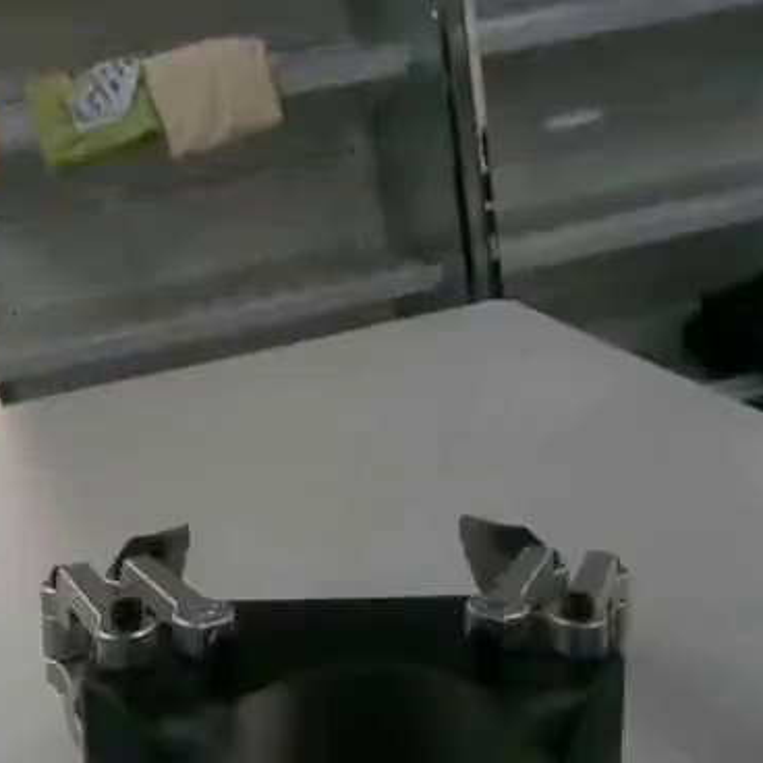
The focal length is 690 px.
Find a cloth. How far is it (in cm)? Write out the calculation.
Pixel: (210, 77)
Endpoints: (159, 109), (270, 76)
Size in pixels = √((270 − 159)² + (109 − 76)²) = 116 px
Physical size ≈ 18.3 cm
Distance = focal length × physical size / size in pixels = 690 × 18.3 / 116 = 108.9 cm
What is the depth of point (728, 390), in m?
1.320
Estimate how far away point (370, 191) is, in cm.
151.4
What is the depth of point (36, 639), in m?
0.287
